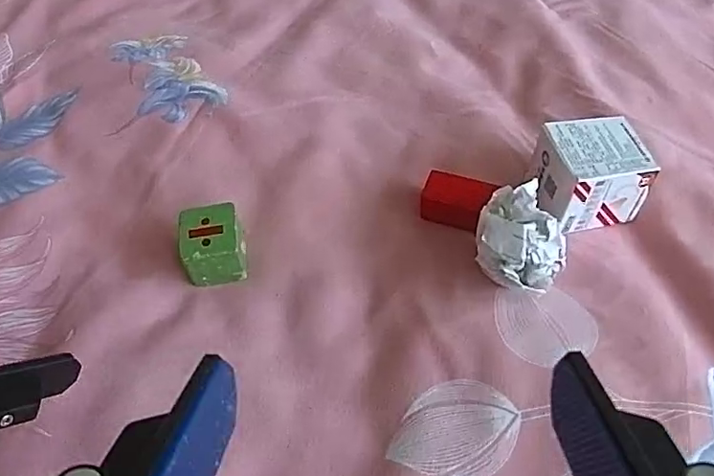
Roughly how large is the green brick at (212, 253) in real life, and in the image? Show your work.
True span ≈ 3.9 cm
Edges: (205, 206), (217, 284)
Span in pixels = √((217 - 205)² + (284 - 206)²) = 79 px
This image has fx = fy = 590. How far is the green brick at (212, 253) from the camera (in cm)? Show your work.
Depth = focal length × true span / span in pixels = 590 × 3.9 / 79 = 29.1 cm
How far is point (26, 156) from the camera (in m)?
0.340
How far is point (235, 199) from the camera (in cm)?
32.0
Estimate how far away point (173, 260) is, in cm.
29.5
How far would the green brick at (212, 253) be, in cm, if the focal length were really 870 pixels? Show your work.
Depth = focal length × true span / span in pixels = 870 × 3.9 / 79 = 42.9 cm
